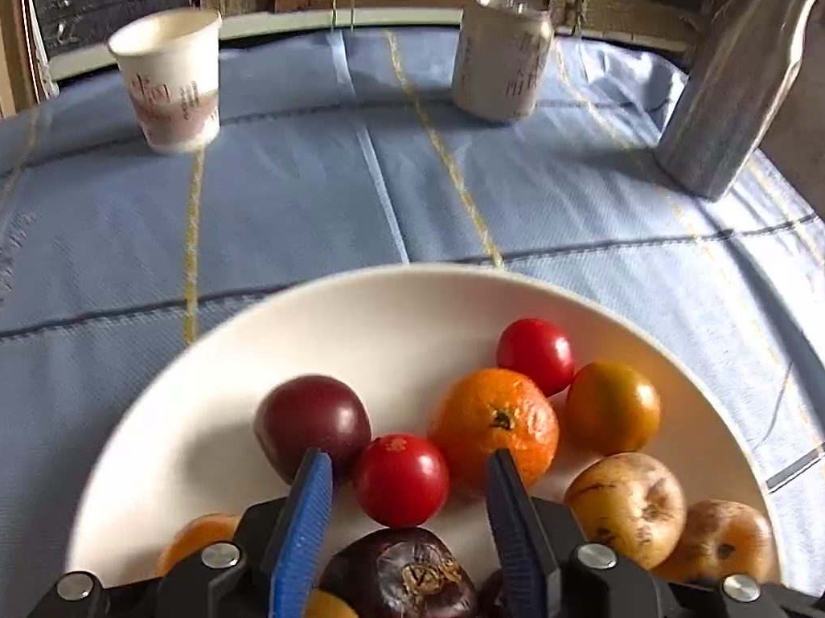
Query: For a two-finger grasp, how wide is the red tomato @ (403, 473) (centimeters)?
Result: around 2.9 centimeters
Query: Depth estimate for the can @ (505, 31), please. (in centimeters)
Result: around 27.1 centimeters
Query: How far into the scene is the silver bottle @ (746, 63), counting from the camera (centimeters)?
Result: around 23.4 centimeters
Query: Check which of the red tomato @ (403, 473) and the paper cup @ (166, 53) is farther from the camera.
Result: the paper cup
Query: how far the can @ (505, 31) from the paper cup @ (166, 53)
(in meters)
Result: around 0.210 meters
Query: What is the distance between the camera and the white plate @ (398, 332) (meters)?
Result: around 0.197 meters
